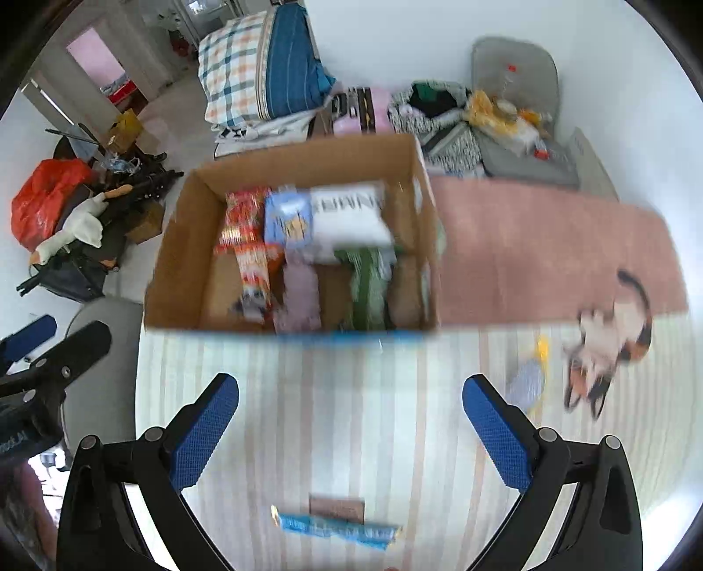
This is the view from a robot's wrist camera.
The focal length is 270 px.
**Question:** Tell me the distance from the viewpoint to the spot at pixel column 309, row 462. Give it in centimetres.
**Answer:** 28.9 cm

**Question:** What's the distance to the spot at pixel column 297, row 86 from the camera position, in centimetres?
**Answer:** 72.2 cm

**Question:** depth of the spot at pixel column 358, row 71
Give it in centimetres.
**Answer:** 76.5 cm

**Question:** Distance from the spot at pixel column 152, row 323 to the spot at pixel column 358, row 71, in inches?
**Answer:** 41.3 in

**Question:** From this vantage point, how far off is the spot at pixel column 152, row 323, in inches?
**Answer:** 10.5 in

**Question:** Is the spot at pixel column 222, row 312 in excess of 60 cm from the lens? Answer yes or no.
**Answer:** no

